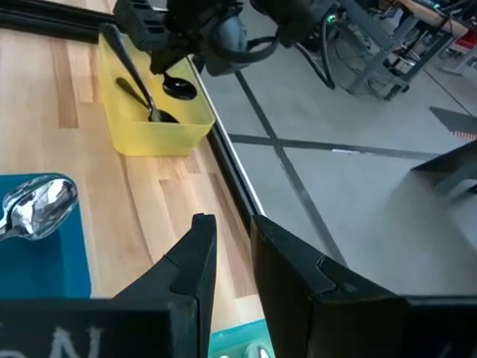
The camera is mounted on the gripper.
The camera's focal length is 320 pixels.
Lowering the maximum range of a depth filter until one of the black spoon at (179,89) or the silver spoon at (38,204) is dropped, which goes first?
the black spoon

To close the gap between the black spoon at (179,89) and the silver spoon at (38,204) by moving only the black spoon at (179,89), which way should the arm slide it in the image, left or right?
left

Suppose the picture is mirrored left-to-right. Is the black spoon at (179,89) then to the right or left of the silver spoon at (38,204)?
left

Reading the image line by line, starting at the top like a page of text, which of the silver spoon at (38,204) or the black spoon at (179,89) comes earlier?
the black spoon

